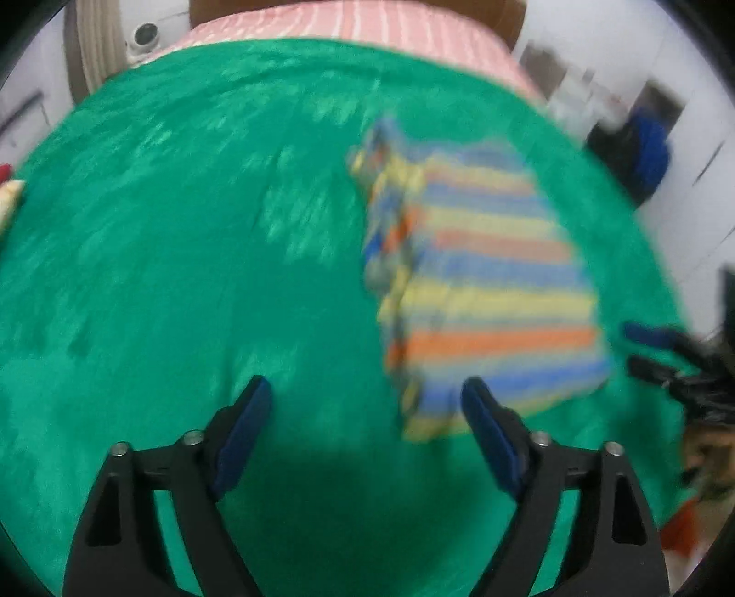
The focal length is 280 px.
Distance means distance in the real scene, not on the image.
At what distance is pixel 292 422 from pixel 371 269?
0.311 ft

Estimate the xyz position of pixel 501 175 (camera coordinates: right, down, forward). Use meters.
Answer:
(0.153, -0.145, 0.271)

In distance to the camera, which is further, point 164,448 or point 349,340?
point 349,340

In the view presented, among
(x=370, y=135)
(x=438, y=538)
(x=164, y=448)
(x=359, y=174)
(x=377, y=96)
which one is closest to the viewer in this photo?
(x=164, y=448)

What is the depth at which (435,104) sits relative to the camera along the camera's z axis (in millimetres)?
359

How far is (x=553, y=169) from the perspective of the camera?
0.346 meters

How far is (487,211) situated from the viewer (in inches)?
8.88

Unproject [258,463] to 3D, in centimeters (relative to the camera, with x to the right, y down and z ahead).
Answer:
(-5.0, 7.4, 11.0)

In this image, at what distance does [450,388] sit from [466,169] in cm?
22.5

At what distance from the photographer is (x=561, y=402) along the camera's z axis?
156 mm

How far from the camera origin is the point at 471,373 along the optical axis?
145mm

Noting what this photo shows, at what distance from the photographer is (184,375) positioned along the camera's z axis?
0.120 m

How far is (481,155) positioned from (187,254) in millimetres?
318

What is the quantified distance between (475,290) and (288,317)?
11.6cm

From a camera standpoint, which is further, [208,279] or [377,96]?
[377,96]

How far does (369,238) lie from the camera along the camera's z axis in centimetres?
18.1

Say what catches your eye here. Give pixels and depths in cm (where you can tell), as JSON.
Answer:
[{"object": "small striped knit garment", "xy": [483, 285], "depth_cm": 17.9}, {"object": "green blanket", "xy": [183, 253], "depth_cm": 15.3}, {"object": "blue bag", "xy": [649, 155]}]

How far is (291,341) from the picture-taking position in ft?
0.466
